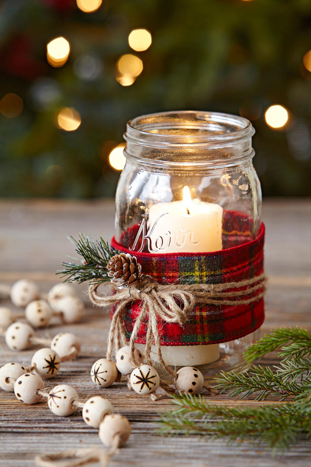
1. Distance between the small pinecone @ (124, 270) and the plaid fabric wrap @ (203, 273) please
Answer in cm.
5.3 centimetres
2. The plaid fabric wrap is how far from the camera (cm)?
49.8 centimetres
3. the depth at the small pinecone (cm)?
48.5 centimetres
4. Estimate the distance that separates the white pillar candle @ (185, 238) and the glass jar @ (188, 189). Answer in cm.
3.4 centimetres
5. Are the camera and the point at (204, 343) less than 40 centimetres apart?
no
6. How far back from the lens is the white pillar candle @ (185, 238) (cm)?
50.3 centimetres
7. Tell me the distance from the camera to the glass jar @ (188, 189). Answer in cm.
51.1 centimetres
